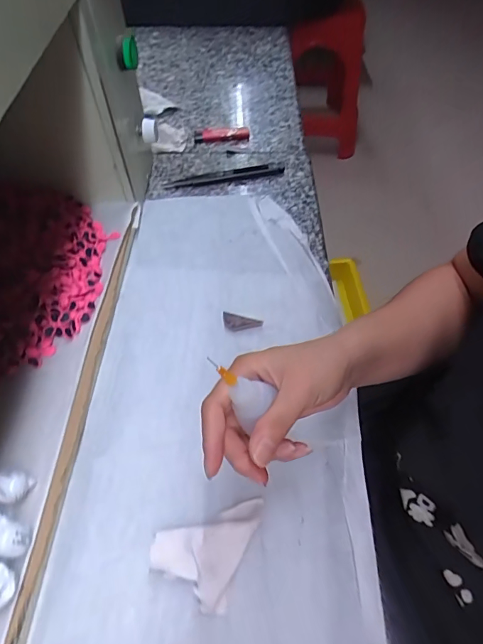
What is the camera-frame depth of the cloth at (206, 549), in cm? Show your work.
Edges: (251, 499), (207, 613)
Actual span across the line of sight ≈ 8.6 cm
Apparent span = sqrt((251 - 207)^2 + (613 - 499)^2) = 122 px
Focal length ≈ 420 px
Depth = focal length * actual span / apparent span = 420 * 8.6 / 122 = 29.6 cm
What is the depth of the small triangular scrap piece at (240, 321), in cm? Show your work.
Edges: (222, 316), (262, 326)
Actual span across the line of sight ≈ 3.9 cm
Apparent span = sqrt((262 - 222)^2 + (326 - 316)^2) = 41 px
Depth = focal length * actual span / apparent span = 420 * 3.9 / 41 = 40.0 cm
